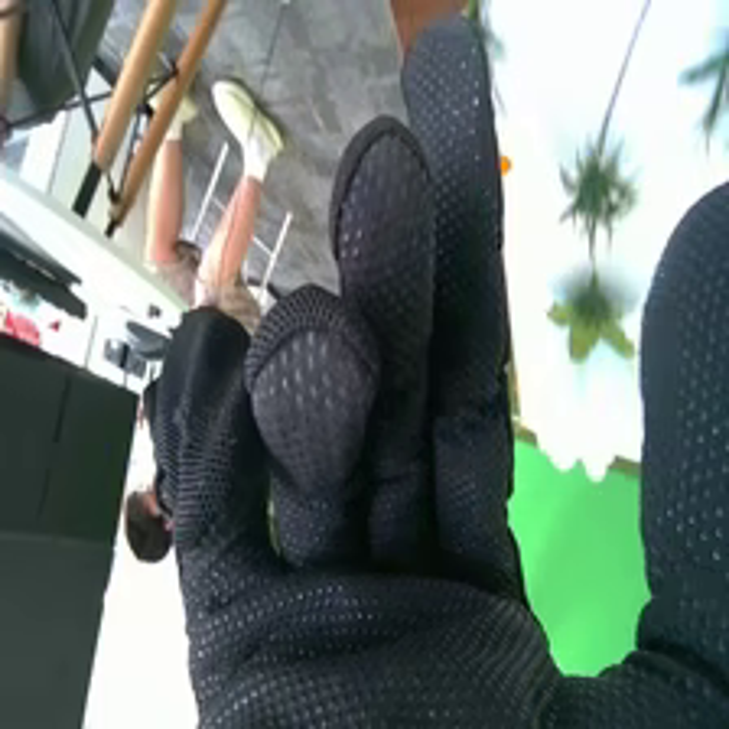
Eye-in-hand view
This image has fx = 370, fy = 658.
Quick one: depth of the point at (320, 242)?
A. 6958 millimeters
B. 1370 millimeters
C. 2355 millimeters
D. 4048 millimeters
C
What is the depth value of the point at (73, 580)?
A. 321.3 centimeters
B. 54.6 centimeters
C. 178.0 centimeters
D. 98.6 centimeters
B
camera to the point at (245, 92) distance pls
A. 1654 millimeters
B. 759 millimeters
A
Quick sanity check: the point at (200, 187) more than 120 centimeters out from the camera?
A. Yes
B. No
A
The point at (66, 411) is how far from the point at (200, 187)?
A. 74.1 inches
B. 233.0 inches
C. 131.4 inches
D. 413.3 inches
A
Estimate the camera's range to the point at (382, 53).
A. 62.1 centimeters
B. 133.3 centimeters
B
